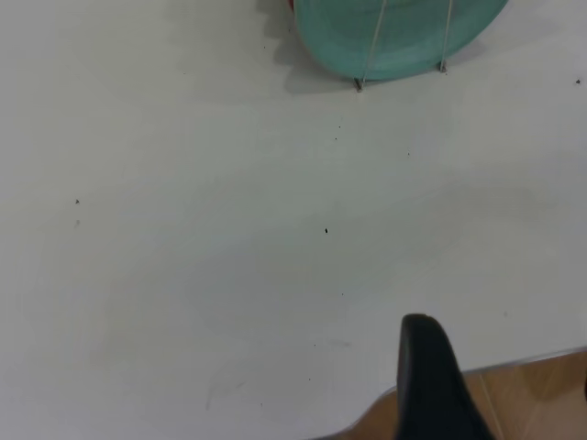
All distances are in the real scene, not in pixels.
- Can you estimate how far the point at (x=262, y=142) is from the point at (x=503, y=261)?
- 23.1cm.
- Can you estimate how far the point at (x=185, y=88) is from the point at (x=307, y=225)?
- 18.7cm.
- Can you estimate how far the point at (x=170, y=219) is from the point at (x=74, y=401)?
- 15.8cm.
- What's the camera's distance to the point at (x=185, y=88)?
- 54.0cm.
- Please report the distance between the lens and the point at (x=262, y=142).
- 51.2cm.
